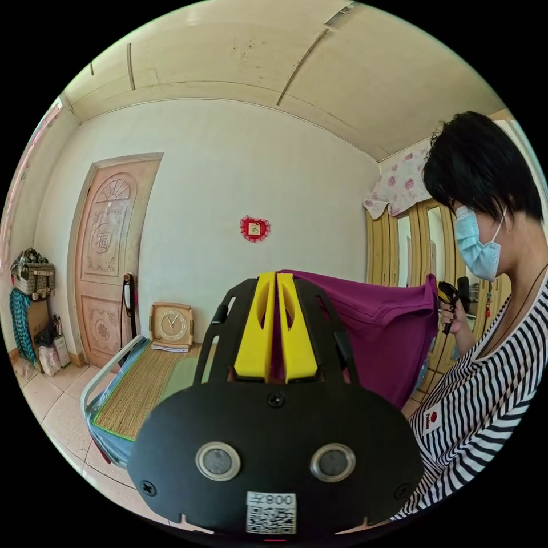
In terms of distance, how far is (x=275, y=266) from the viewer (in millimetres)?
1569

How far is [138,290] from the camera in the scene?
112.1 centimetres

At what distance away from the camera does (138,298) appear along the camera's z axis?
111.9 centimetres
